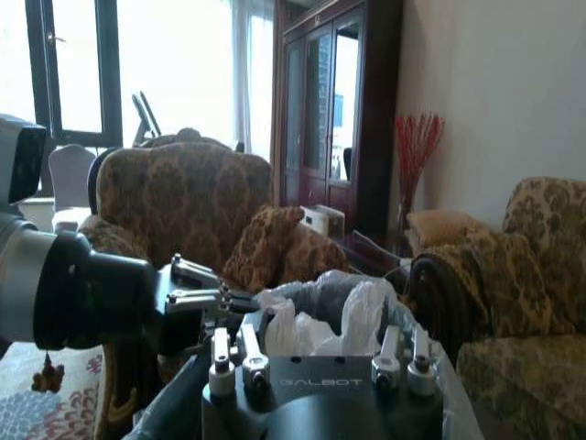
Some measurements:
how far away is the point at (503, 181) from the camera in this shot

2.02 m

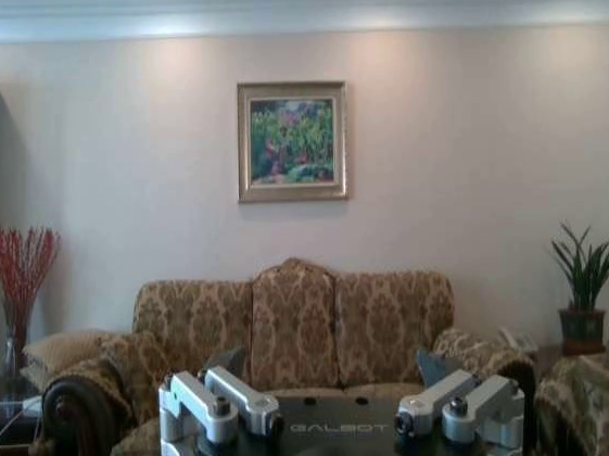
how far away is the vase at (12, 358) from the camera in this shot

2.33 m

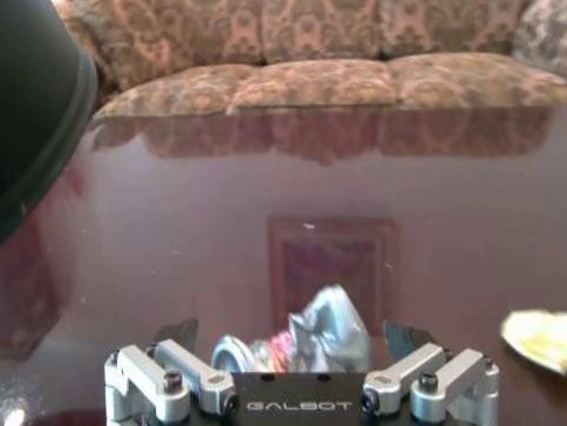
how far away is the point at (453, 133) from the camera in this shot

0.79 m

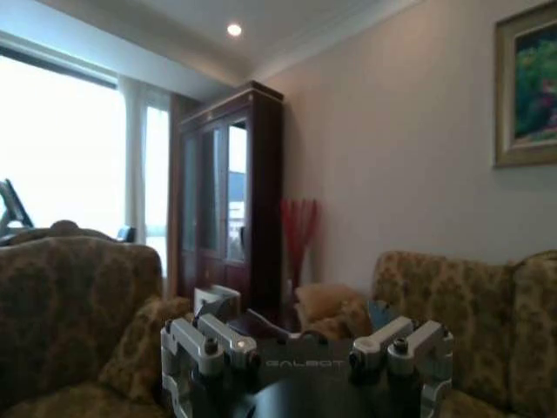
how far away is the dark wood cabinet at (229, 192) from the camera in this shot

3.06 m

